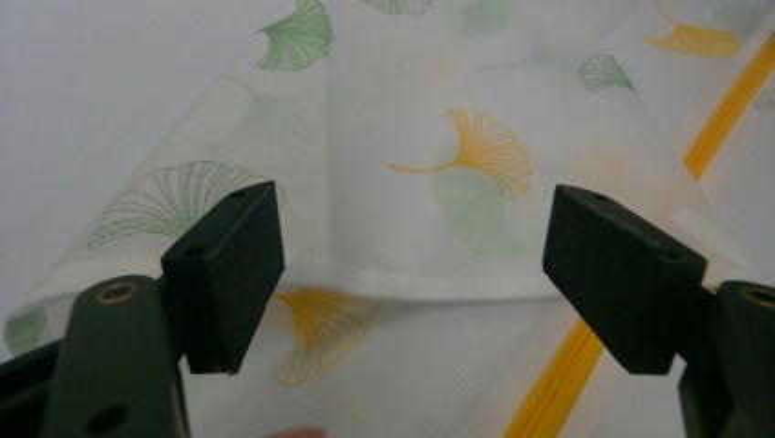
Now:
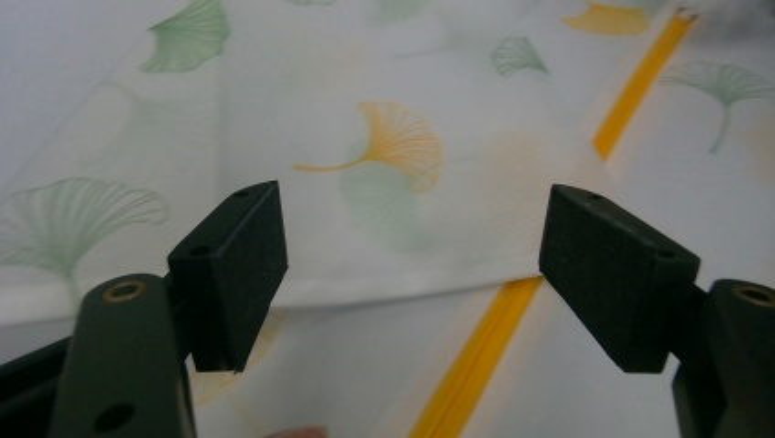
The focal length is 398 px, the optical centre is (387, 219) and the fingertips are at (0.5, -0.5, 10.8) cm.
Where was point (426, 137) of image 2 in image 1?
[514, 147]
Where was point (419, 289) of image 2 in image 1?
[512, 292]
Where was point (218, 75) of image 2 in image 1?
[325, 75]
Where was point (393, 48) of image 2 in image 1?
[481, 59]
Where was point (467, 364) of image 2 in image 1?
[561, 368]
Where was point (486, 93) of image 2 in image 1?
[574, 107]
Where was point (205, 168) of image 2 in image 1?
[313, 161]
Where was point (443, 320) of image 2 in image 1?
[535, 324]
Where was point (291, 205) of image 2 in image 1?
[387, 203]
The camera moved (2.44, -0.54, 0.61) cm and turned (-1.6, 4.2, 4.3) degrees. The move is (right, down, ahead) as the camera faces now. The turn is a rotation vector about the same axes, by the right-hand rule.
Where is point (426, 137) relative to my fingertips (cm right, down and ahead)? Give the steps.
Same point in image 1: (514, 147)
Lens distortion: small
Corrected for the turn = (514, 147) rotated by (1.6, -4.2, -4.3) degrees = (477, 129)
Disparity in x = 477 − 426 = 51 px
Pixels from centre = 477 − 387 = 90 px
Depth = (focal length × move right − pixels from centre × move ahead) / disparity = (398 × 2.44 − 90 × 0.61) / 51 = (971.12 − 54.9) / 51 = 916.22 / 51 = 18.0 cm
Right of the camera = (x − centre x) × depth / focal length = (426 − 387) × 18.0 / 398 = 1.8 cm
Down from the camera = (y − centre y) × depth / focal length = (137 − 219) × 18.0 / 398 = -3.7 cm
Offset = (right, down, depth) − fingertips = (1.8, -3.7, 18.0) − (0.5, -0.5, 10.8) = (1.3, -3.2, 7.2) cm
Is that point where the fingertips would close? no
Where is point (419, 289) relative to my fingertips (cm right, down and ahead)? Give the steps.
Same point in image 1: (512, 292)
Lens distortion: small
Corrected for the turn = (512, 292) rotated by (1.6, -4.2, -4.3) degrees = (485, 271)
Disparity in x = 485 − 419 = 66 px
Pixels from centre = 485 − 387 = 98 px
Depth = (focal length × move right − pixels from centre × move ahead) / disparity = (398 × 2.44 − 98 × 0.61) / 66 = (971.12 − 59.78) / 66 = 911.34 / 66 = 13.8 cm
Right of the camera = (x − centre x) × depth / focal length = (419 − 387) × 13.8 / 398 = 1.1 cm
Down from the camera = (y − centre y) × depth / focal length = (289 − 219) × 13.8 / 398 = 2.4 cm
Offset = (right, down, depth) − fingertips = (1.1, 2.4, 13.8) − (0.5, -0.5, 10.8) = (0.6, 2.9, 3.0) cm
Is that point where the fingertips would close? no
